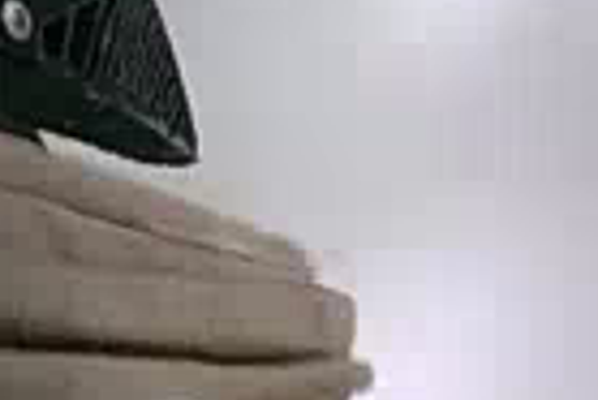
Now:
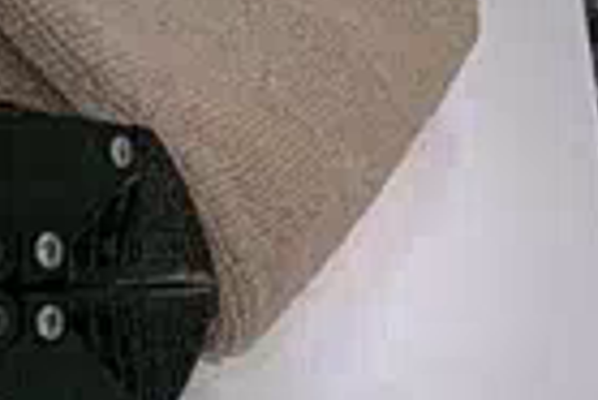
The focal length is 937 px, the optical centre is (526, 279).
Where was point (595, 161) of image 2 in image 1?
out of view
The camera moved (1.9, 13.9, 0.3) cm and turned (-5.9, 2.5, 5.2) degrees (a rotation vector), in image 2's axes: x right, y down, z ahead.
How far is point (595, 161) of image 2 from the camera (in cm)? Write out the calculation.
In image 1: out of view, so can't triangulate
Depth ≈ 43.5 cm
